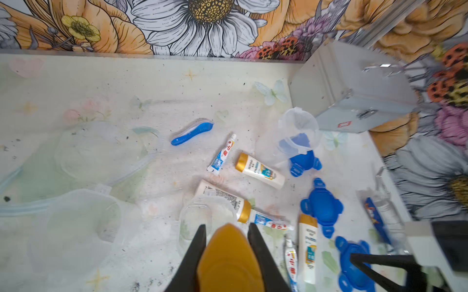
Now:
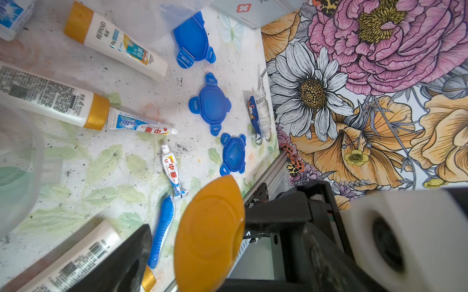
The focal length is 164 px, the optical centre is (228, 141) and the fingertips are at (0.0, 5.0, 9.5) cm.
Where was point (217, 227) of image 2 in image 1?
out of view
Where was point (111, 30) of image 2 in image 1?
[255, 163]
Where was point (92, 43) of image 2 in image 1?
[246, 171]
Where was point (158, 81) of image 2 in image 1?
[278, 189]
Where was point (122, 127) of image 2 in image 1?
[257, 222]
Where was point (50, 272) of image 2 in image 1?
out of view
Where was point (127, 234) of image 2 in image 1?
out of view
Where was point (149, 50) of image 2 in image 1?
[273, 169]
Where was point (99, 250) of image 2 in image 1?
out of view
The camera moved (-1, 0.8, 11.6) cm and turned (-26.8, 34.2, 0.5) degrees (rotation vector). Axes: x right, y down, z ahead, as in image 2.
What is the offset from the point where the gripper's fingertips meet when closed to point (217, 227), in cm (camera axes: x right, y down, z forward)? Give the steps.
In image 1: out of view, so can't triangulate
Depth ≈ 6.6 cm
Right of the camera ≈ -0.4 cm
Down from the camera ≈ 3.3 cm
From the fingertips = (right, down, depth) - fingertips = (-0.4, 3.3, 6.6) - (0.0, 5.0, 9.5) = (-0.4, -1.7, -2.9) cm
Would the fingertips close on that exact spot? no
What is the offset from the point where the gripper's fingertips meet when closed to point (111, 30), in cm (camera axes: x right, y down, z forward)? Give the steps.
In image 1: (255, 163)
Lens distortion: small, but non-square pixels can throw off triangulation
Depth ≈ 20.8 cm
Right of the camera ≈ -14.9 cm
Down from the camera ≈ -13.3 cm
From the fingertips = (right, down, depth) - fingertips = (-14.9, -13.3, 20.8) - (0.0, 5.0, 9.5) = (-14.9, -18.3, 11.3) cm
Would the fingertips close on that exact spot? no
